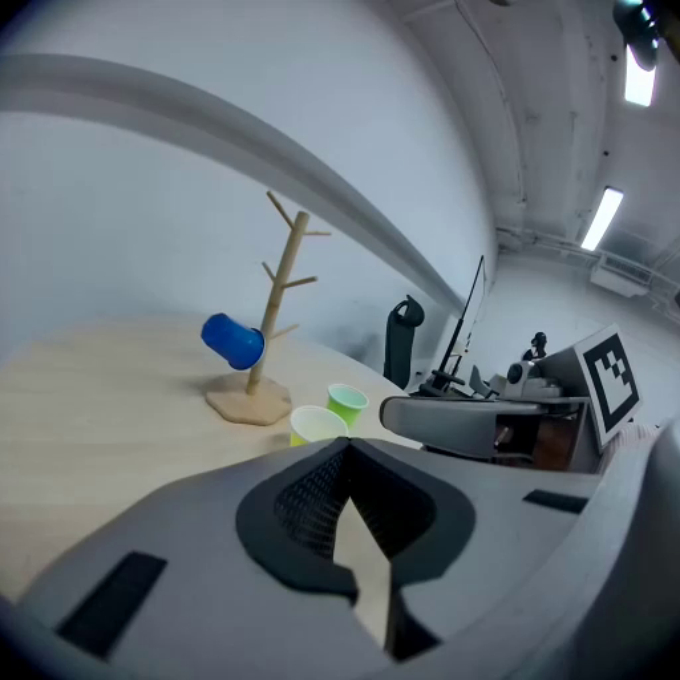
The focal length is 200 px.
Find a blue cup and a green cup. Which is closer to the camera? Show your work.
Blue cup: pixel (239, 343), depth ≈ 26.2 cm
Green cup: pixel (340, 404), depth ≈ 30.8 cm
Depths: 26.2 < 30.8
Closer: blue cup
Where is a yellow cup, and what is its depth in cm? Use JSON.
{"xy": [314, 424], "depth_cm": 25.8}
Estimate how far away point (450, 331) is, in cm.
290.7
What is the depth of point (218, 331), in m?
0.236
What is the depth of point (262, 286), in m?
0.852
